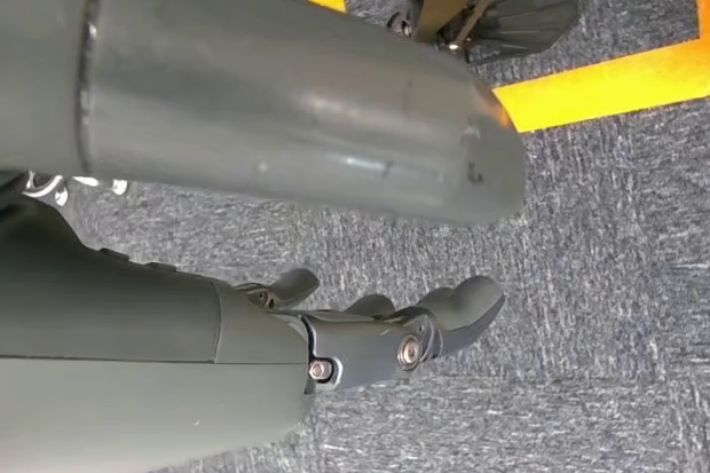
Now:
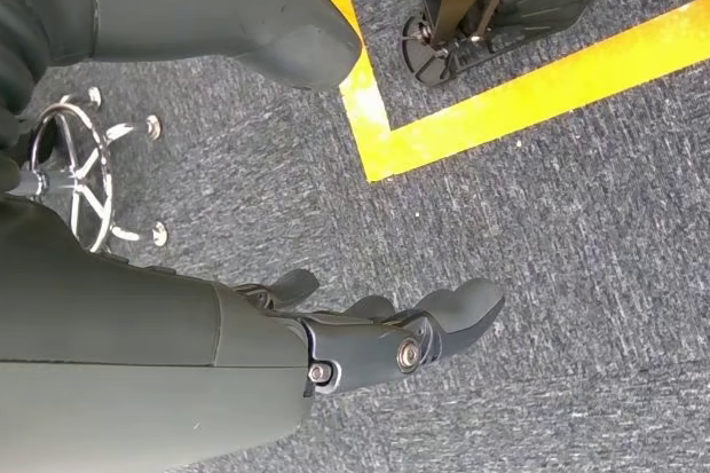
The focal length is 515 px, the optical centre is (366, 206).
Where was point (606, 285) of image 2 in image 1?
[537, 299]
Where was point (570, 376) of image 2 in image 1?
[492, 376]
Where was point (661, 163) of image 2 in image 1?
[604, 194]
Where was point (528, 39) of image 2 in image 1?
[504, 55]
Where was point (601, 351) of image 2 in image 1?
[523, 358]
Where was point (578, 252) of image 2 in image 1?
[518, 264]
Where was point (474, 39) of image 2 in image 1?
[452, 47]
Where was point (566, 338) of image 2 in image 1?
[494, 341]
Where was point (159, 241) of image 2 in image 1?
[119, 189]
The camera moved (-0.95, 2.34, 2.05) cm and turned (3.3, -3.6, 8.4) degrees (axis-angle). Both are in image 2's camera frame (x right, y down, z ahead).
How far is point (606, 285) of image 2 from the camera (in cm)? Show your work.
In image 1: (537, 299)
Lens distortion: small
Corrected for the turn = (537, 299) rotated by (-3.3, 3.6, -8.4) degrees = (590, 303)
Disparity in y = 303 − 285 = 18 px
Pixels from centre = 303 − 206 = 97 px
Depth = (focal length × move down − pixels from centre × move ahead) / disparity = (515 × 2.34 − 97 × 2.05) / 18 = (1205.1 − 198.85) / 18 = 1006.25 / 18 = 55.9 cm
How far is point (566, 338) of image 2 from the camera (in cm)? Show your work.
In image 1: (494, 341)
Lens distortion: small
Corrected for the turn = (494, 341) rotated by (-3.3, 3.6, -8.4) degrees = (553, 353)
Disparity in y = 353 − 338 = 15 px
Pixels from centre = 353 − 206 = 147 px
Depth = (focal length × move down − pixels from centre × move ahead) / disparity = (515 × 2.34 − 147 × 2.05) / 15 = (1205.1 − 301.35) / 15 = 903.75 / 15 = 60.2 cm
